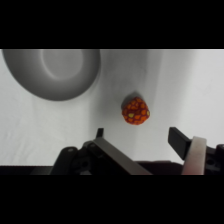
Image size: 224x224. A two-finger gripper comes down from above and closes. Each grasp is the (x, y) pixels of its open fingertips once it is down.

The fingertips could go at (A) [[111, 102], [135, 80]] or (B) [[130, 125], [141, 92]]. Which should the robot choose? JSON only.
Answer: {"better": "B", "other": "misses"}

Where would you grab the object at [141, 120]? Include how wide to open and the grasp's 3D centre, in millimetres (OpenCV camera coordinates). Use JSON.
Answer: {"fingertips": [[120, 119], [148, 100]], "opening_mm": 83, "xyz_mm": [54, -7, 298]}

